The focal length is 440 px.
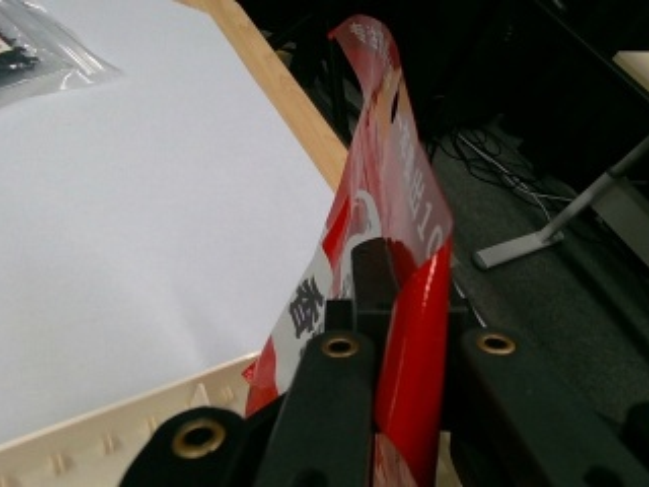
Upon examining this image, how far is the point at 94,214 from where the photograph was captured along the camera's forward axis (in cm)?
37.7

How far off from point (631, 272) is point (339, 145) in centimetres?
181.0

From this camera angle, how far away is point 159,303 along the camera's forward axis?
350 millimetres

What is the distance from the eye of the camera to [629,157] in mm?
1316

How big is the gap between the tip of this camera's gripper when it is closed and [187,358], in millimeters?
261

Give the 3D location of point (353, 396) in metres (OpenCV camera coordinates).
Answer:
(0.004, 0.021, 0.060)

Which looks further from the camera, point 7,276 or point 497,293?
point 497,293

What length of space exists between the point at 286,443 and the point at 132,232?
0.363 metres

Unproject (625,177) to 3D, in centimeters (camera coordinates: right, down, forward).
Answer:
(99.5, -21.8, 138.4)

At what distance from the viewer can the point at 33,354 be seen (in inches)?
11.88

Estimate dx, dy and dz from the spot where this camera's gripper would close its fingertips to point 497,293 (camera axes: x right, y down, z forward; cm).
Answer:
(57.7, 16.3, 135.7)

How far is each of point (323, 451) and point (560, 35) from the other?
1119mm

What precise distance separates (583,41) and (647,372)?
1230 millimetres

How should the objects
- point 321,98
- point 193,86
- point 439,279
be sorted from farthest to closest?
point 321,98 → point 193,86 → point 439,279

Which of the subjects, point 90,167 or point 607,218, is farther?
point 607,218

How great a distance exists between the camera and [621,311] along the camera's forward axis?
5.351ft

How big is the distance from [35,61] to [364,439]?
520 mm

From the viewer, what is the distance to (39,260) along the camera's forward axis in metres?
0.340

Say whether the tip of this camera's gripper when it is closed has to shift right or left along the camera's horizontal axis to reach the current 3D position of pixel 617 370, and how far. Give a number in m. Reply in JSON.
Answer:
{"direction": "right", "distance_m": 0.994}

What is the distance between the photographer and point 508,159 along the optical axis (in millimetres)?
1984

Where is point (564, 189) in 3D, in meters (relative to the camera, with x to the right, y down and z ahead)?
(1.105, -0.247, 1.949)

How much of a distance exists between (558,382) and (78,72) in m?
0.526

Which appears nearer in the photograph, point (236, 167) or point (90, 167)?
point (90, 167)

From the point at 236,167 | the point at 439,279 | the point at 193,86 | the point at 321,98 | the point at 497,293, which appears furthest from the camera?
the point at 321,98

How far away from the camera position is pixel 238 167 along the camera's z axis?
463 mm

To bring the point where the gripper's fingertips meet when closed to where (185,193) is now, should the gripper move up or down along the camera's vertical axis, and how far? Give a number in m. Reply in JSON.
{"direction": "up", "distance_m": 0.053}

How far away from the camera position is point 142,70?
0.502m
